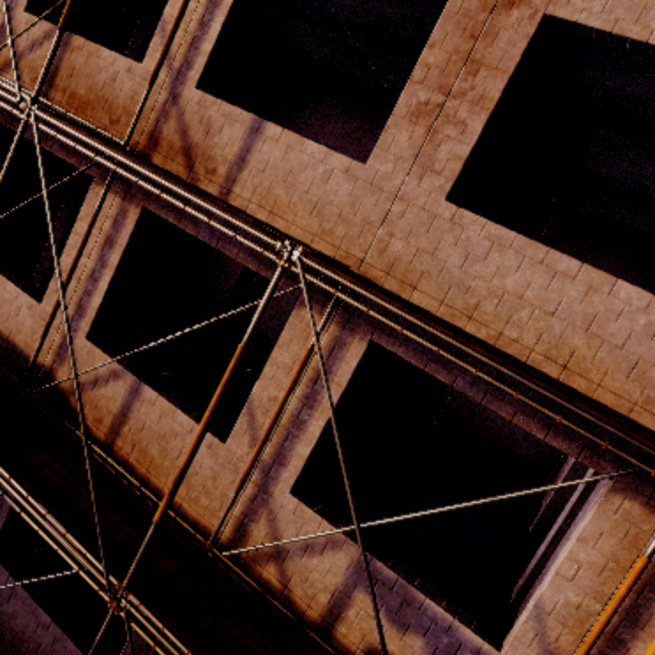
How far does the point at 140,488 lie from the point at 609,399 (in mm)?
5928

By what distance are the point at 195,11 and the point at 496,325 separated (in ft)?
19.9

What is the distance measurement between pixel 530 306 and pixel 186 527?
5.08m

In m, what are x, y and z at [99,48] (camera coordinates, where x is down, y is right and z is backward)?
(-4.27, -3.50, -8.68)

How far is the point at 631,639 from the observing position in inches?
217

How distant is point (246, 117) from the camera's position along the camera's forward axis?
7.56 meters

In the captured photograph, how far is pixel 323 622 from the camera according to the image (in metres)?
6.79

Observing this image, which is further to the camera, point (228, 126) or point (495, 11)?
point (228, 126)

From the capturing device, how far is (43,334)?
336 inches

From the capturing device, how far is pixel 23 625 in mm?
8771

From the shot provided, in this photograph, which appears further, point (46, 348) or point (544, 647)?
point (46, 348)

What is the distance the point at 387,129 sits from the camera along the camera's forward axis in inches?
266

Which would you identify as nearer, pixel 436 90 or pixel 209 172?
pixel 436 90

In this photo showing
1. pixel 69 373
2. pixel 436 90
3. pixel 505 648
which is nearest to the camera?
pixel 505 648

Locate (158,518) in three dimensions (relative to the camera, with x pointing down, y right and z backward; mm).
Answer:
(1923, -1711, -5662)

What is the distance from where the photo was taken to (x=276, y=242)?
528 centimetres

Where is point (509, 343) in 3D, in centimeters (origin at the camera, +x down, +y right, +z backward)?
(18, 195, -609)

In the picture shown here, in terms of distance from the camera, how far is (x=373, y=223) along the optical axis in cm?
677

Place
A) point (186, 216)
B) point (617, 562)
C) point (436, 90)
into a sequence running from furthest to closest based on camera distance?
1. point (186, 216)
2. point (436, 90)
3. point (617, 562)

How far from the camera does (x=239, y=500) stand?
733 cm

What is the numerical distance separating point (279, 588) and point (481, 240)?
487 centimetres

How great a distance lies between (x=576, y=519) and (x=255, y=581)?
17.6ft

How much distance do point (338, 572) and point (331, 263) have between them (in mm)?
3747
